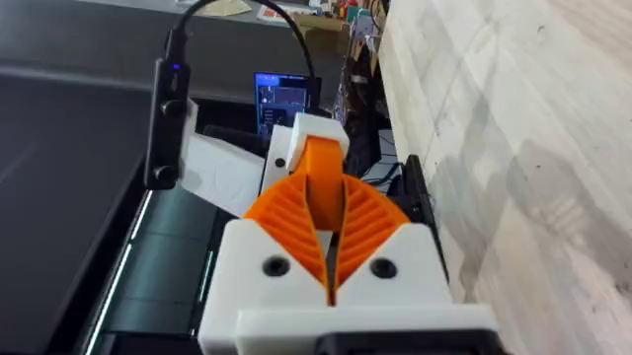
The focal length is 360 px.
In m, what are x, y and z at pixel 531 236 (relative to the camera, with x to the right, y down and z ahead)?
(0.147, 0.044, 0.250)

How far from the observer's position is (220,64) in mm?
3160

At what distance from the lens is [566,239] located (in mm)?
219

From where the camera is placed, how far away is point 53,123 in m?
2.697

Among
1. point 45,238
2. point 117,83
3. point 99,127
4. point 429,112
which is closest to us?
point 429,112

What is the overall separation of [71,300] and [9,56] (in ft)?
8.377

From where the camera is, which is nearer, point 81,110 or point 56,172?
point 56,172

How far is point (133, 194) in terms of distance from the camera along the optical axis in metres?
2.477

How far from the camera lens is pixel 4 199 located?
86.40 inches

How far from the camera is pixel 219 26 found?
325.7 centimetres

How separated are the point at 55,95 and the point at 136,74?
63.6cm

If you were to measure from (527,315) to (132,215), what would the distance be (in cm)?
266.0

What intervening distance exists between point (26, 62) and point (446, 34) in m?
3.859

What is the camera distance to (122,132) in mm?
2703

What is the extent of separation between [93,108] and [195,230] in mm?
1264

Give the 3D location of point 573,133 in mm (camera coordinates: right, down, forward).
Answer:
(157, -24, 224)

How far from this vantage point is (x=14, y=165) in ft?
7.862

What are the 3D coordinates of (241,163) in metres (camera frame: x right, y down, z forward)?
(-0.068, -0.008, 0.310)

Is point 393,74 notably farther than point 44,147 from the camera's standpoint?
No

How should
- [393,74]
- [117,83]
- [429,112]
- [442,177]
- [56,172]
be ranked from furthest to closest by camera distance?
[117,83] > [56,172] > [393,74] > [429,112] > [442,177]

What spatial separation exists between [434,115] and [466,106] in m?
0.084

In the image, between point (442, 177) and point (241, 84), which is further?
point (241, 84)

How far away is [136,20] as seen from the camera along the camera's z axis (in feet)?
10.644
